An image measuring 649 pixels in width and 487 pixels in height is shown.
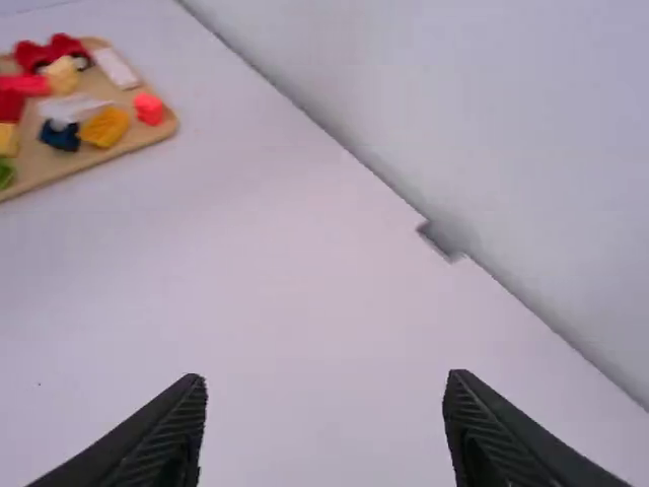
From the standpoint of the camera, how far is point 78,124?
0.50 metres

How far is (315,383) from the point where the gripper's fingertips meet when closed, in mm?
325

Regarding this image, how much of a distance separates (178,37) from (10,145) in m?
0.36

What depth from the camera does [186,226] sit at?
18.95 inches

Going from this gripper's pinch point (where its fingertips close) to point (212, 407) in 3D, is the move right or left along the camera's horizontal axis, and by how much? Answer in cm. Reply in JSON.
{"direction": "left", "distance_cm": 10.8}

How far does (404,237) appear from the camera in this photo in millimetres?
530

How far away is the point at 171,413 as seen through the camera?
0.07 m

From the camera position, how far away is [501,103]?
1.377 feet

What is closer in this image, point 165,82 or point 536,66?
point 536,66

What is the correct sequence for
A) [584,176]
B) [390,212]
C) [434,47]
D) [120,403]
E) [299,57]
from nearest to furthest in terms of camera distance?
1. [120,403]
2. [584,176]
3. [434,47]
4. [390,212]
5. [299,57]

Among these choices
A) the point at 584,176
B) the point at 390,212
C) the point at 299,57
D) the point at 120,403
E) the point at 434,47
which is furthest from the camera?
the point at 299,57

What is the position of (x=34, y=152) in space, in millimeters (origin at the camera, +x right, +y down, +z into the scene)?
(-371, -122, 502)

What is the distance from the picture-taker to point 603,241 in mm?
409

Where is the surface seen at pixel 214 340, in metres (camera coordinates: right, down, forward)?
(-0.115, 0.095, 0.410)

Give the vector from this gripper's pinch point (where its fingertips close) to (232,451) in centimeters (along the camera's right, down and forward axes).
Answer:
(-8.5, 14.9, 26.1)

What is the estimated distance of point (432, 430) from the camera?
1.298 feet

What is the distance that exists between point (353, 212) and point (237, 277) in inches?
7.13

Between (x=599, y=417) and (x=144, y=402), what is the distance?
0.48m

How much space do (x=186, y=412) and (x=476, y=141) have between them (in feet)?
1.51

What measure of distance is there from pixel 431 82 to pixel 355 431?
396 mm

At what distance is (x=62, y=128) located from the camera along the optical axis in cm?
48.8

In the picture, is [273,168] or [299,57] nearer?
[273,168]

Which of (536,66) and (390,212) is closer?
(536,66)

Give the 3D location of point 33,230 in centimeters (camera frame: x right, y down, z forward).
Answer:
(-33.0, -2.0, 44.5)

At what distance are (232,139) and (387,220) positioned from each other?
0.831 ft

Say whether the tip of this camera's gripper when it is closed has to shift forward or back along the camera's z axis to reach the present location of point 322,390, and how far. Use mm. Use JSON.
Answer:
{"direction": "forward", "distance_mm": 306}

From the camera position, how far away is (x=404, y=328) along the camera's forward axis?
454mm
